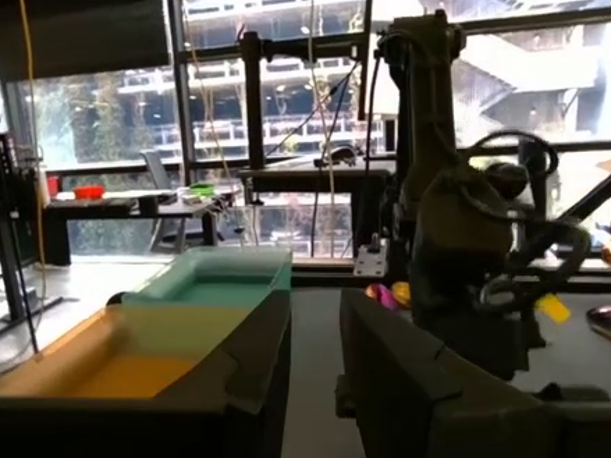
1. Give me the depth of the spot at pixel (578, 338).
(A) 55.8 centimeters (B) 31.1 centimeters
A
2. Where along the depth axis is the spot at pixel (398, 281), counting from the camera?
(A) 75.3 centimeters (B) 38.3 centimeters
A
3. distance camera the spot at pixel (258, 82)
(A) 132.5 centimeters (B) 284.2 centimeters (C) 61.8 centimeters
A
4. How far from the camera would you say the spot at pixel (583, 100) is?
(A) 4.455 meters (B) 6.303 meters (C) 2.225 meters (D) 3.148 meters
D
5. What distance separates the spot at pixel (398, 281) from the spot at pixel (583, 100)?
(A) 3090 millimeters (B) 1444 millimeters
A
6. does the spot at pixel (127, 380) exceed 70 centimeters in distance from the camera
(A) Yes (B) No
B
